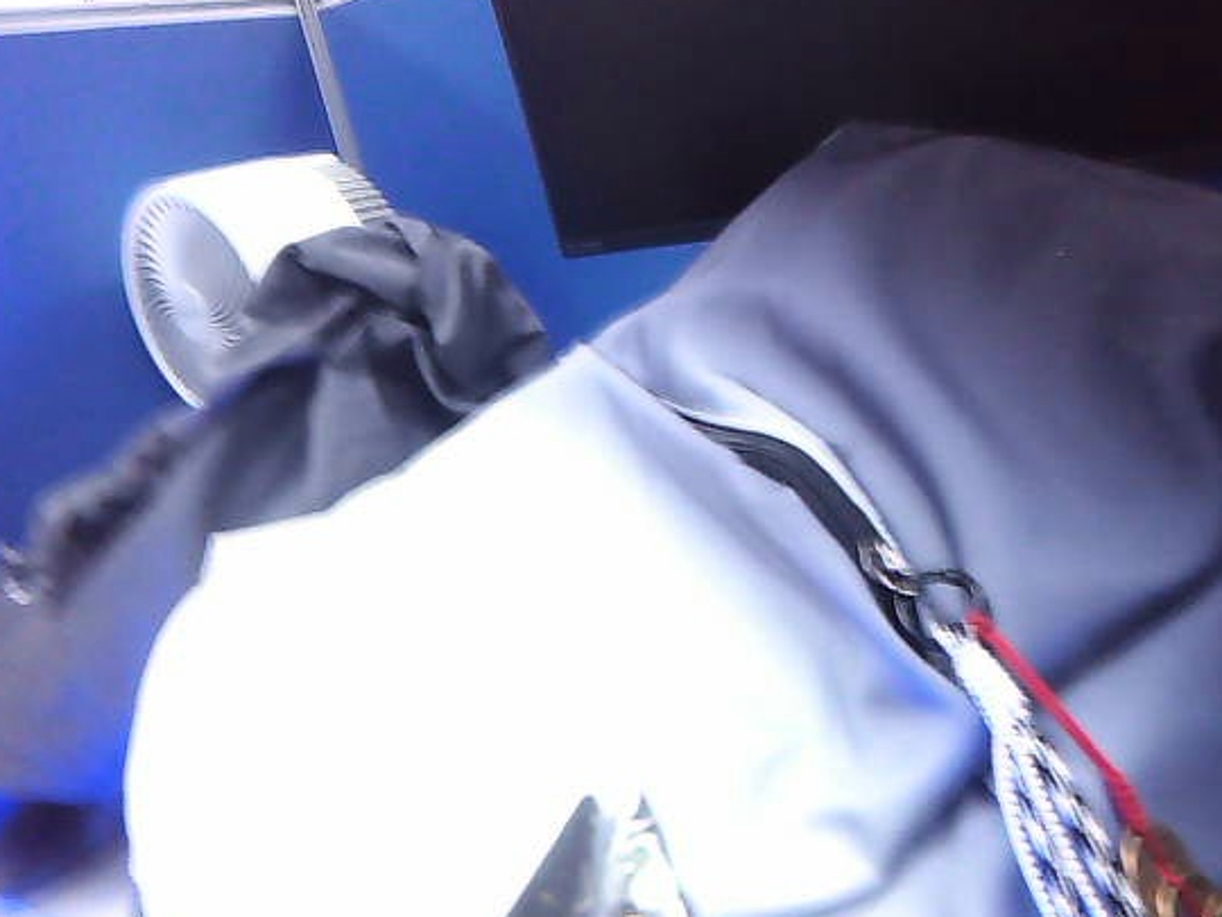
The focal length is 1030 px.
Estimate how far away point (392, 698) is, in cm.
34.0
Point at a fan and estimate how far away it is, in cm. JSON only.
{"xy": [207, 229], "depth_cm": 79.0}
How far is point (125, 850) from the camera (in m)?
0.46
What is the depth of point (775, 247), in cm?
40.2
